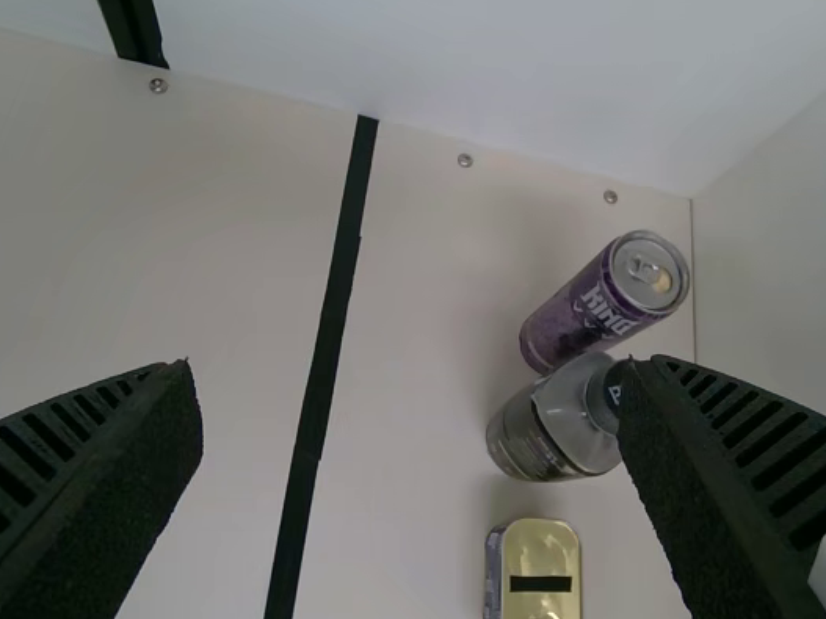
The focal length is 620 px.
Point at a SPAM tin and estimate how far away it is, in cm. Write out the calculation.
Location: (539, 597)
Edges: (486, 601), (582, 601)
Size in pixels = 582 - 486 = 96 px
Actual size ≈ 6.3 cm
Depth = focal length × actual size / size in pixels = 620 × 6.3 / 96 = 40.7 cm
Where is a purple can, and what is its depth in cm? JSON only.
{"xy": [588, 314], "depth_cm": 39.1}
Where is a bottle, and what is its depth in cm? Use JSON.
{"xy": [533, 434], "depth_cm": 37.5}
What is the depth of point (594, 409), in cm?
32.9
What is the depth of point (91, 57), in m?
0.484
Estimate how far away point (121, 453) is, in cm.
8.2
